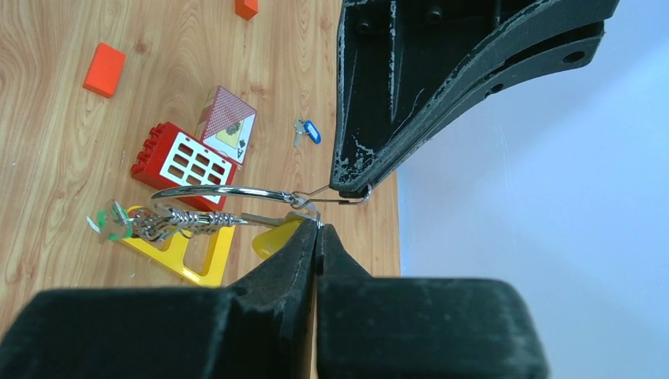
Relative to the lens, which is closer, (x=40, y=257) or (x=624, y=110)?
(x=40, y=257)

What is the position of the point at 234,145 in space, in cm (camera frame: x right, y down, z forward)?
(-12.4, -5.4, 43.7)

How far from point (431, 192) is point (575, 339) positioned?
36.6 centimetres

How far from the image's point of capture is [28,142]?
0.962 feet

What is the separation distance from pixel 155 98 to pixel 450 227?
1.957 feet

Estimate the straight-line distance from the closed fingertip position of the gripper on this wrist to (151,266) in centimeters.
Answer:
28.3

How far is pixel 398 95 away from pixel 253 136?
0.381m

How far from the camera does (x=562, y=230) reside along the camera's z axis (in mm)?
595

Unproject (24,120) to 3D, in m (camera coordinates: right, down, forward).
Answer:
(-0.268, -0.059, 0.294)

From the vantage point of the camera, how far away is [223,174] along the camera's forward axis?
0.404 meters

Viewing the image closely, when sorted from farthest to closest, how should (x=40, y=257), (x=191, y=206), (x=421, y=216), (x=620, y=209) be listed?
(x=421, y=216) > (x=620, y=209) > (x=191, y=206) > (x=40, y=257)

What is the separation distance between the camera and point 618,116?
58.1 centimetres

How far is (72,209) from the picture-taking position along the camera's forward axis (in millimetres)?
310

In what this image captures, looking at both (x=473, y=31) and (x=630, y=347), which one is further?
(x=630, y=347)

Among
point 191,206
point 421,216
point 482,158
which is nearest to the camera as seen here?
point 191,206

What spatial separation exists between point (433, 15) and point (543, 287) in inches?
24.37

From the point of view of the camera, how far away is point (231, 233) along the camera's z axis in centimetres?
42.3

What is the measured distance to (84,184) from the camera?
320 millimetres

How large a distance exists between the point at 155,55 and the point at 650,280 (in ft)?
2.507

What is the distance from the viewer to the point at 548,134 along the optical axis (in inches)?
25.34

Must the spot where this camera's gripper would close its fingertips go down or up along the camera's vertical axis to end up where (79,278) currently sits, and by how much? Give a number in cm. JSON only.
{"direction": "down", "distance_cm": 6.5}

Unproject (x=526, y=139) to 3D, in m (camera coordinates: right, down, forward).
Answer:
(0.388, -0.096, 0.667)

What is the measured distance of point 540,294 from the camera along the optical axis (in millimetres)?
594

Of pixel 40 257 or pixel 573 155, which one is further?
pixel 573 155

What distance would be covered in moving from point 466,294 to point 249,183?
18.07 inches

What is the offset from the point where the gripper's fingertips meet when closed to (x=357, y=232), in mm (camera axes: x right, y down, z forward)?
(57, 68, 504)

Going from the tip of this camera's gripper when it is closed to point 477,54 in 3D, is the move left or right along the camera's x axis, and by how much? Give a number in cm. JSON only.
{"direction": "right", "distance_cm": 5.9}
